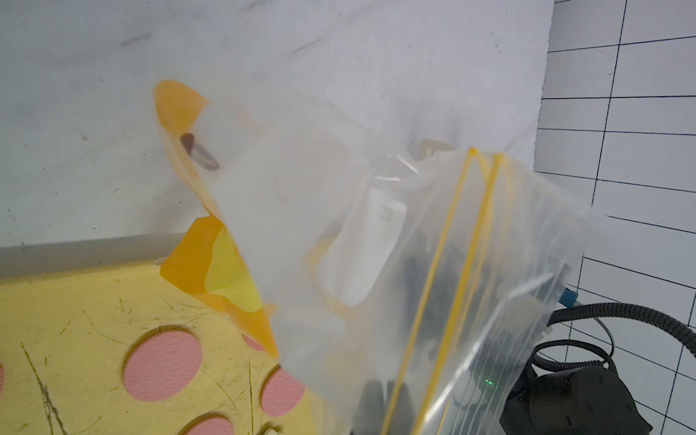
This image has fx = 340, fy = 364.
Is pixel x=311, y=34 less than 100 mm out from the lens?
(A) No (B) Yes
(A)
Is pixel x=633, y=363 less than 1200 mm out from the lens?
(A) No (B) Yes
(B)
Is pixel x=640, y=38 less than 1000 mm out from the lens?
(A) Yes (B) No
(A)
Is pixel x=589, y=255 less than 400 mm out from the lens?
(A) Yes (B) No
(B)
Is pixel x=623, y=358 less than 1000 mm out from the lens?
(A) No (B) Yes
(B)
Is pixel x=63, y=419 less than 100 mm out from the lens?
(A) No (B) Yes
(A)
